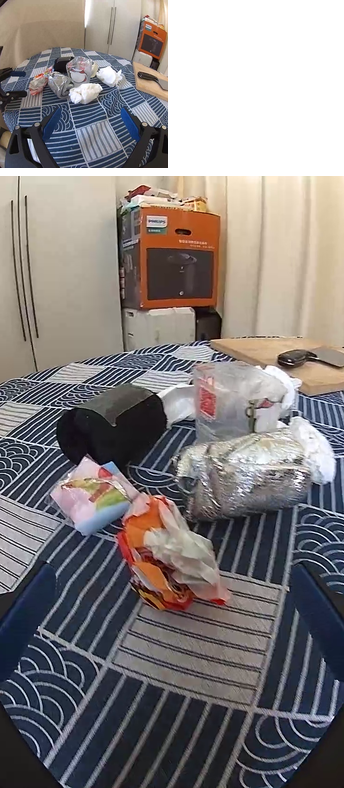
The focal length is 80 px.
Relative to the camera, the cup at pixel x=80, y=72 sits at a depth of 0.186 m.
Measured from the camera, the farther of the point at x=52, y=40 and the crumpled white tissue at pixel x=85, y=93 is the point at x=52, y=40.
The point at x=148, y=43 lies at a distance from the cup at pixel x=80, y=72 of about 1.292 m.
